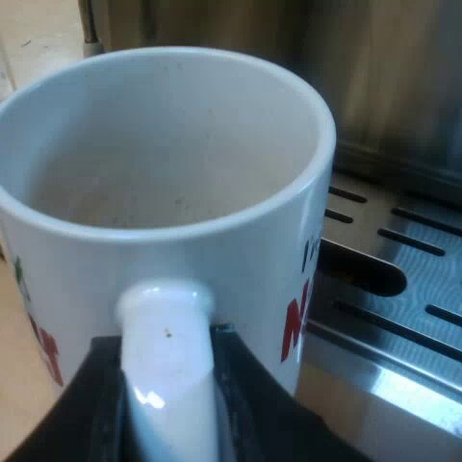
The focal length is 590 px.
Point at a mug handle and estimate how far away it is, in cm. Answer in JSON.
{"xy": [164, 313], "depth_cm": 10.6}
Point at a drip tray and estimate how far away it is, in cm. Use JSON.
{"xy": [383, 327], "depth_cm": 23.7}
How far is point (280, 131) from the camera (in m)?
0.156
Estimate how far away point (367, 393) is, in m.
0.225
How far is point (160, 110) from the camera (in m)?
0.169
